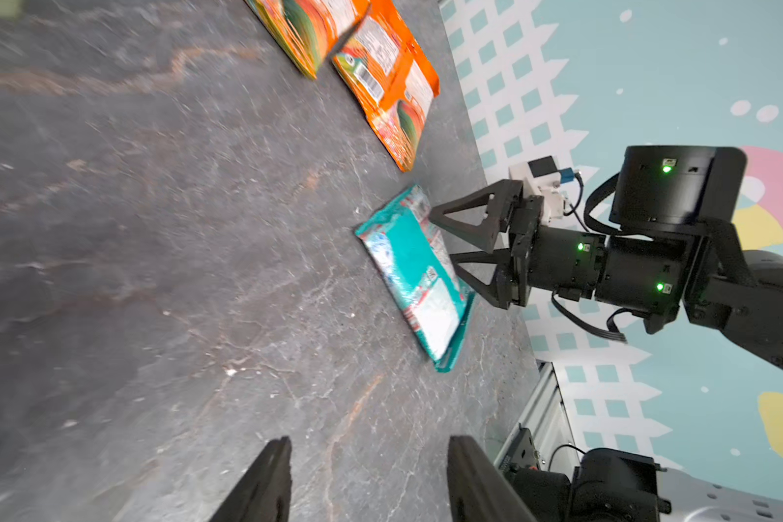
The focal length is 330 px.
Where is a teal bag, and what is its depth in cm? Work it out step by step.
Location: (401, 237)
Opposite edges: (385, 206), (463, 338)
Size in the image = √((463 − 385)² + (338 − 206)²) = 153 px
True size ≈ 16.8 cm
Depth = focal length × true size / size in the image = 330 × 16.8 / 153 = 36.2 cm
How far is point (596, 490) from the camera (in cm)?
32.1
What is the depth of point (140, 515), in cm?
15.3
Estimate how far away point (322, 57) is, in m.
0.305
